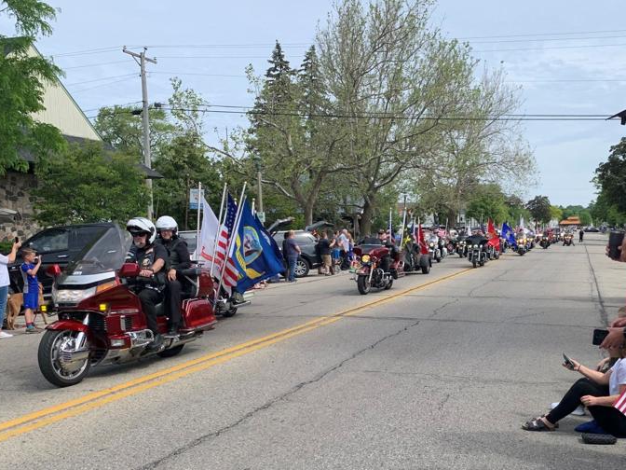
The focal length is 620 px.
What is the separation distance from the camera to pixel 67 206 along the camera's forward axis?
18567 mm

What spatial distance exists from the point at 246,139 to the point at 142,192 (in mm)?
14991

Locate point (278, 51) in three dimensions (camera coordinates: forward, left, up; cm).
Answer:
(6937, 382, 2058)

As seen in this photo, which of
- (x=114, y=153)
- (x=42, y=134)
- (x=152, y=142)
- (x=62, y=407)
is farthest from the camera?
(x=152, y=142)

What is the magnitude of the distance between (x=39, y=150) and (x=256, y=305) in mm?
6069

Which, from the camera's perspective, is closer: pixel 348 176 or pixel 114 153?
pixel 114 153

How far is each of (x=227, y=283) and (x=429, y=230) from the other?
31839 mm

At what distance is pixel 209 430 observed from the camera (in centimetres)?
506

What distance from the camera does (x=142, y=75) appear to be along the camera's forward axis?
32143 mm

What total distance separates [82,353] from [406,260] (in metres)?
16.5

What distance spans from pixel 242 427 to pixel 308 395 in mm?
1122

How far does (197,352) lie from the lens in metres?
8.41

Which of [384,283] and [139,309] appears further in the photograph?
[384,283]

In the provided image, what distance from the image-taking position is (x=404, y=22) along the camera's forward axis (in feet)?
109

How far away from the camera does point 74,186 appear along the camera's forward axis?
1874 cm

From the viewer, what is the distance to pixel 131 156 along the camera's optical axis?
20.2 metres

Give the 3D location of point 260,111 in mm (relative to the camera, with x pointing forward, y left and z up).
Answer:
(33839, 2886, 6770)

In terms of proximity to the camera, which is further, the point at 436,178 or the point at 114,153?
the point at 436,178

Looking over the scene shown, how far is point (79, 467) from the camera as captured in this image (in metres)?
4.28

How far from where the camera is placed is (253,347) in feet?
28.2

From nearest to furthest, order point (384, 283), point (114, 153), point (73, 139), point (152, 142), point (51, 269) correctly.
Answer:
point (51, 269) → point (384, 283) → point (114, 153) → point (73, 139) → point (152, 142)

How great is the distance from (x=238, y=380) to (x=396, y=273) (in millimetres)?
11459

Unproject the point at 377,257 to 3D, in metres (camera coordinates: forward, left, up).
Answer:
(16.14, -1.69, -0.60)
